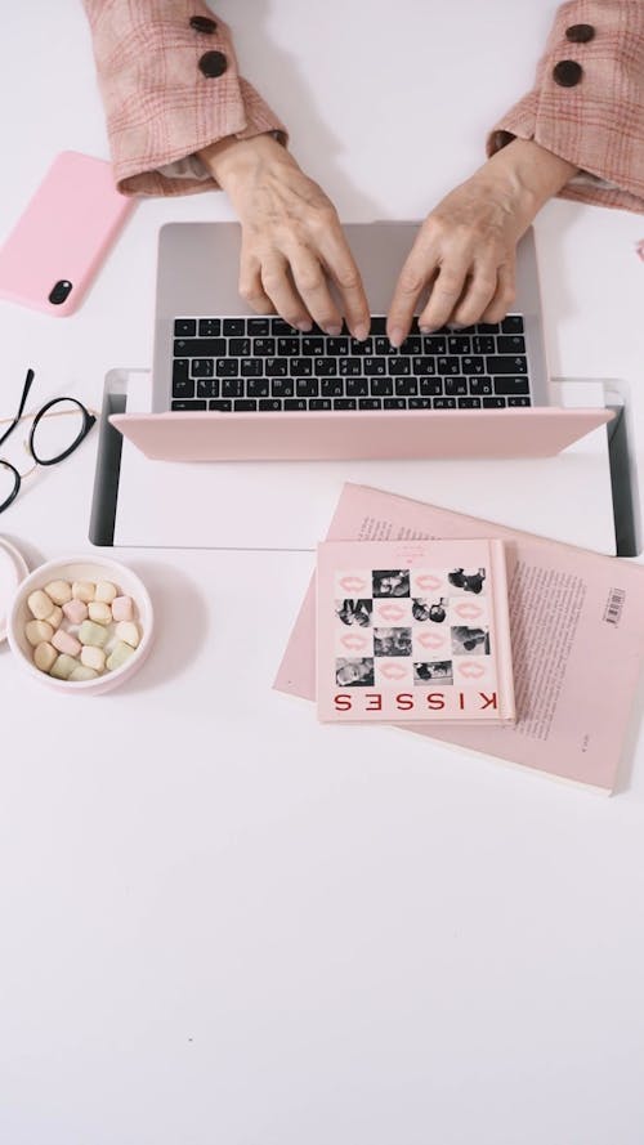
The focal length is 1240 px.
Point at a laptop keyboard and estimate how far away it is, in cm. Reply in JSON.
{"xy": [344, 366], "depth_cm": 93.7}
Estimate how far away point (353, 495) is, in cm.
92.7
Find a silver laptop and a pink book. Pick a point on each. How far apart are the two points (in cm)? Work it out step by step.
Silver laptop: pixel (340, 372), depth ~ 93.6 cm
Pink book: pixel (412, 633), depth ~ 88.0 cm
Difference in the image plane ~ 19.9 cm
Depth difference = 93.6 - 88.0 = 5.6 cm
Total distance = sqrt(difference in the image plane**2 + depth difference**2) = sqrt(19.9**2 + 5.6**2) = 20.7 cm
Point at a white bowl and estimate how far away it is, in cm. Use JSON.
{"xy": [80, 573], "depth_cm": 89.8}
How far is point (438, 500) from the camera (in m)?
0.93
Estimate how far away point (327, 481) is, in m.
0.94
